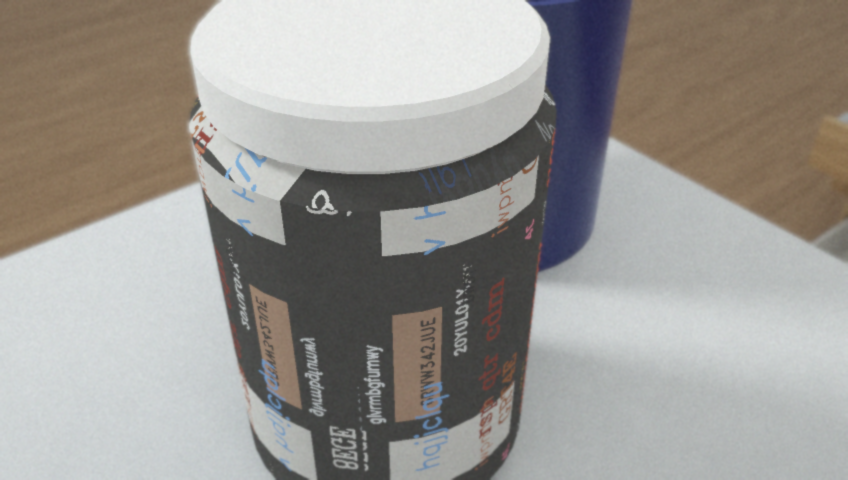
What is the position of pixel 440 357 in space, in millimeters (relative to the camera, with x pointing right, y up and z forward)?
(4, -27, 187)

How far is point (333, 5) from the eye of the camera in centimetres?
18.5

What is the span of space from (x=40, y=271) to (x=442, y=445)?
0.626ft

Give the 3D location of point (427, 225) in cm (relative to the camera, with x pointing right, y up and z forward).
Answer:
(0.1, 0.3, 16.2)

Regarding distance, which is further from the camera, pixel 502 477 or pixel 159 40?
pixel 159 40

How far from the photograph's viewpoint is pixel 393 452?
8.06 inches

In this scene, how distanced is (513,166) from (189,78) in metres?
1.80

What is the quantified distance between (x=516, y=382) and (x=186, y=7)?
214.4 cm

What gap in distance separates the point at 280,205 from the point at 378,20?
49 mm

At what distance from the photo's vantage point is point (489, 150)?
0.17 metres

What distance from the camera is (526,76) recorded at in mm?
162

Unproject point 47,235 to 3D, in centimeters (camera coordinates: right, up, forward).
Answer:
(-64.6, 0.8, 139.3)

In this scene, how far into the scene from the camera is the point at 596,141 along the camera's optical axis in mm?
293

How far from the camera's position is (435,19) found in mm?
179

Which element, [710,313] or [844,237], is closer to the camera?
[710,313]

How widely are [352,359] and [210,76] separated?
69 millimetres

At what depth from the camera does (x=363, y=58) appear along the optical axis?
164 millimetres

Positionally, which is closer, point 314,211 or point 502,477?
point 314,211

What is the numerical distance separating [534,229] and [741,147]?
156.6cm

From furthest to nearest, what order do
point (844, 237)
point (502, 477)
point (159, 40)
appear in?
point (159, 40) > point (844, 237) > point (502, 477)

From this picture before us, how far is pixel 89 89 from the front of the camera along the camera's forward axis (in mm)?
1800

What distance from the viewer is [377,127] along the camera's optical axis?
150mm

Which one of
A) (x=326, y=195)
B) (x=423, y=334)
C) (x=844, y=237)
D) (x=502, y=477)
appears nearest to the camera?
(x=326, y=195)
